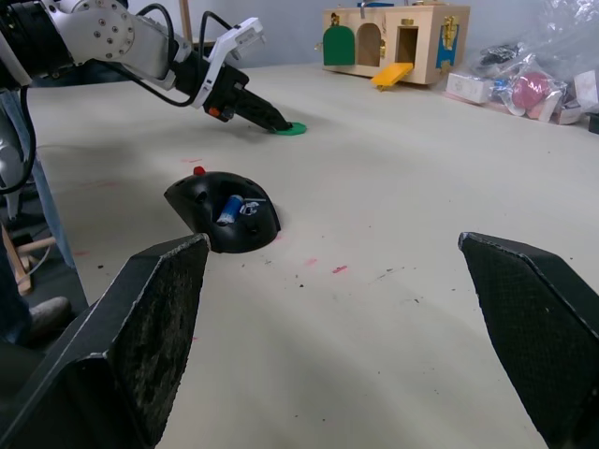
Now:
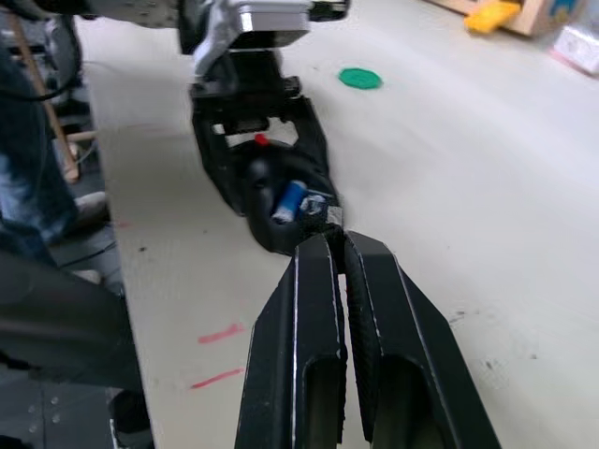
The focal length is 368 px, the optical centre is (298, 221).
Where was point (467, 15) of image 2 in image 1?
[372, 77]
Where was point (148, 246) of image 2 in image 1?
[107, 265]
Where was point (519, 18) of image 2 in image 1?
[414, 72]
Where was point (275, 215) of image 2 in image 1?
[218, 220]
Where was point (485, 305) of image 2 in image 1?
[410, 261]
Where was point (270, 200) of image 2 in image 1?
[212, 211]
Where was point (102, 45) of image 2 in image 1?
[54, 133]
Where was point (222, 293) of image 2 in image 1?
hidden
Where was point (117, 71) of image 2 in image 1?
[69, 149]
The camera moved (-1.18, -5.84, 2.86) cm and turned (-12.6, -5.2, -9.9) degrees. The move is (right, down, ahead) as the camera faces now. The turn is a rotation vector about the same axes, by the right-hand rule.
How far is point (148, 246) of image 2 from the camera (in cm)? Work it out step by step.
Match in image 1: (107, 265)
Lens distortion: small
Without the rotation = (107, 265) rotated by (12.6, 5.2, 9.9) degrees = (149, 154)
Disparity in y = 154 - 246 = -92 px
Pixels from centre = 154 - 221 = -67 px
Depth = (focal length · move down - pixels from centre · move ahead) / disparity = (368 · (-5.84) - (-67) · 2.86) / (-92) = (-2149.12 - (-191.62)) / (-92) = -1957.5 / (-92) = 21.3 cm
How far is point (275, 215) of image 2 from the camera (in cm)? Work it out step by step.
Match in image 1: (218, 220)
Lens distortion: small
Without the rotation = (218, 220) rotated by (12.6, 5.2, 9.9) degrees = (259, 127)
Disparity in y = 127 - 215 = -88 px
Pixels from centre = 127 - 221 = -94 px
Depth = (focal length · move down - pixels from centre · move ahead) / disparity = (368 · (-5.84) - (-94) · 2.86) / (-88) = (-2149.12 - (-268.84)) / (-88) = -1880.28 / (-88) = 21.4 cm
